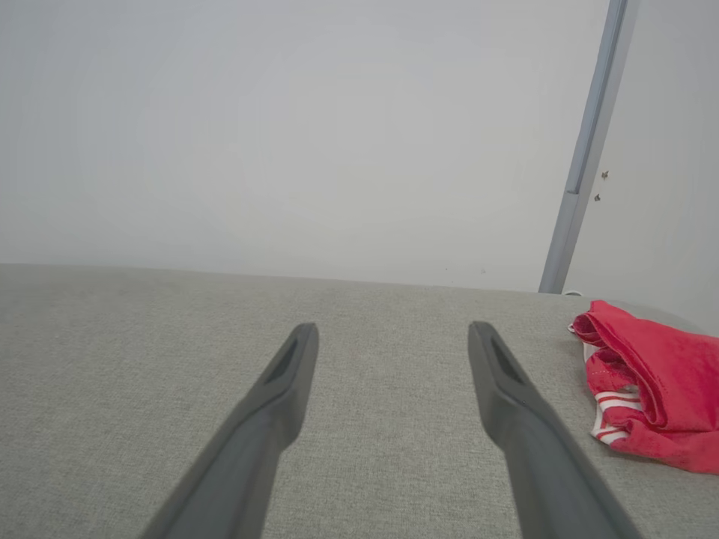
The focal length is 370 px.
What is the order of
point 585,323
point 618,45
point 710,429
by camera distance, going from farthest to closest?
point 618,45, point 585,323, point 710,429

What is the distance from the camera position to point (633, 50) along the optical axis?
49.7 centimetres

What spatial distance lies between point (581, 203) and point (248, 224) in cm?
55.3

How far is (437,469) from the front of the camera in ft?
0.727

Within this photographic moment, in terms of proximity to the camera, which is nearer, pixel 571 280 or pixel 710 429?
pixel 710 429

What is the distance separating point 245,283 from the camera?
1.434ft

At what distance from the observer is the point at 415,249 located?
618 mm

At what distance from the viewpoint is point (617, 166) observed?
0.564m

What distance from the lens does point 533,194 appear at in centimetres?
57.3

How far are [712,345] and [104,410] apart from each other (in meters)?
0.445

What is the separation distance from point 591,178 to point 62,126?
825 mm

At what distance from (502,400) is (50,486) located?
0.273 meters

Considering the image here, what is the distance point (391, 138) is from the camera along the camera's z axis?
0.547m

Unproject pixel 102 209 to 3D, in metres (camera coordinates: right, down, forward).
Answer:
(-0.417, -0.098, 0.615)

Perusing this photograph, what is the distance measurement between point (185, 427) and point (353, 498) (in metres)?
0.122

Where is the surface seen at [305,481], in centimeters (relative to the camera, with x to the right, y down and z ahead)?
(-3.2, 12.4, 21.6)

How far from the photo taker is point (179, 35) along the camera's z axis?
0.495 m

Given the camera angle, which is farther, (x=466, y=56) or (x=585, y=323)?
(x=466, y=56)

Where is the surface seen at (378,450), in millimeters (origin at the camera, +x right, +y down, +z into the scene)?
(12, 115, 233)

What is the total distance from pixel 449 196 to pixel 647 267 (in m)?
0.402

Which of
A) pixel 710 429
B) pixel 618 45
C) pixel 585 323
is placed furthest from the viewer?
pixel 618 45

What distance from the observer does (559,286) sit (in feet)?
2.109
